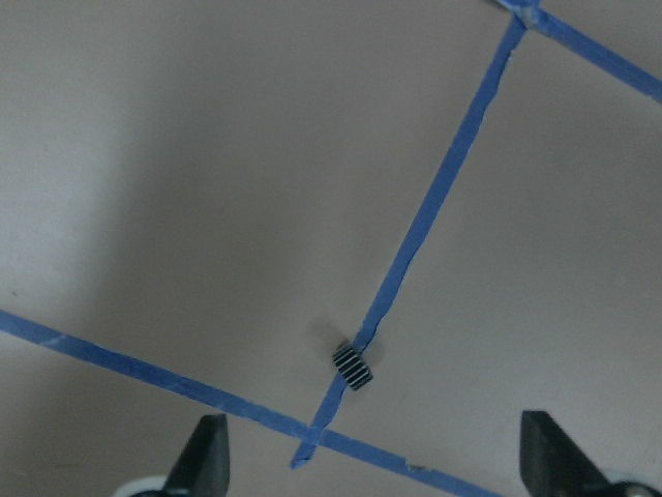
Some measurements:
For pointing at the tape @ x=470, y=126, the required shift in the wrist image is up.
The off-center distance of the tape @ x=470, y=126 from the gripper centerline is 5.5 cm to the right.
Moving straight along its axis, the tool tip reaches the level of the tape @ x=470, y=126 after 9.4 cm.
